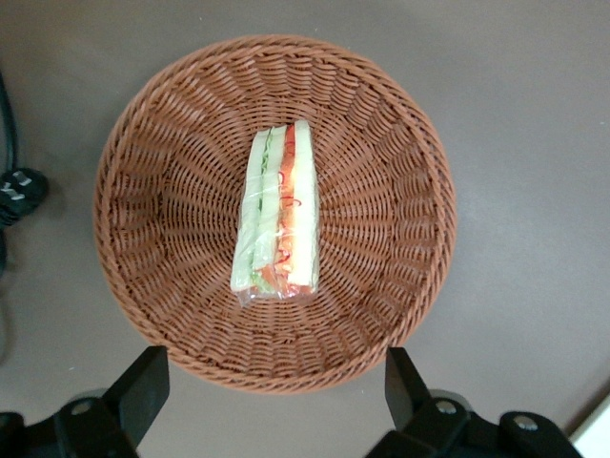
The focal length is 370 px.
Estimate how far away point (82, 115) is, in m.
0.336
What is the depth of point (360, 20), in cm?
32.4
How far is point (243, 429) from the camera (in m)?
0.387
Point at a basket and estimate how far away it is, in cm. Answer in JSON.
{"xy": [172, 172], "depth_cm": 33.2}
